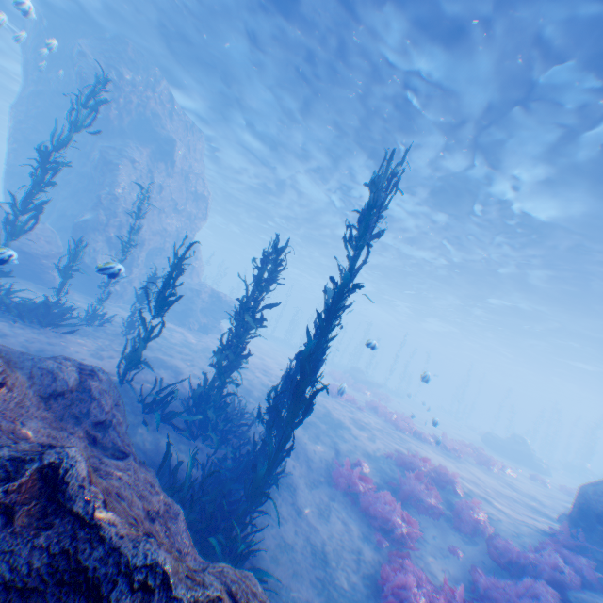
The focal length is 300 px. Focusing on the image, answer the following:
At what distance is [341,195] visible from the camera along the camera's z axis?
70.0ft

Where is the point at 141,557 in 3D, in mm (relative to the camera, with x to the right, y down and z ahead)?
(-1132, 1813, 2137)

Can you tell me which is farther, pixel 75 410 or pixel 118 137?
pixel 118 137

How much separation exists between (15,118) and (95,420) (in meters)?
22.4

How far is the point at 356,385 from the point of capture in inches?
1027

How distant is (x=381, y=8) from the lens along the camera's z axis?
29.9 feet

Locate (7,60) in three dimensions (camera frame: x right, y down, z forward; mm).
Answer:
(-22598, -18476, 23141)

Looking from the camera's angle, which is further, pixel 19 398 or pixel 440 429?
pixel 440 429

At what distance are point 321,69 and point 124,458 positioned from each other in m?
14.3

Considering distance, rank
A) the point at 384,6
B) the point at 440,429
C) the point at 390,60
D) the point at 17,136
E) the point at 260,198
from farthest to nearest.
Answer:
the point at 260,198
the point at 440,429
the point at 17,136
the point at 390,60
the point at 384,6

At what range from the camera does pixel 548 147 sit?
1116 cm

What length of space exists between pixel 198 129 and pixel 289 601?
23879 millimetres

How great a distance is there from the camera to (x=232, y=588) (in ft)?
8.89

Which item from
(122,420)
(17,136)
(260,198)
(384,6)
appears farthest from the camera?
(260,198)

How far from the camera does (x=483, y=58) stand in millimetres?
9250

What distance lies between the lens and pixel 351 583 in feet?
20.4

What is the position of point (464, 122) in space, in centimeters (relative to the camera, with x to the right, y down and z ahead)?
(632, -690, 1165)

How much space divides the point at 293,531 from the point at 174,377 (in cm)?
578

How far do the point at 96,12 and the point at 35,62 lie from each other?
222 inches

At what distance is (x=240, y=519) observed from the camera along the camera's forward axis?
5.95 metres

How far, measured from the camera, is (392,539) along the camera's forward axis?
8.03 meters

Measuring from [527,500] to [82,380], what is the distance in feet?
57.2

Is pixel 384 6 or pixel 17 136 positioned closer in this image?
pixel 384 6
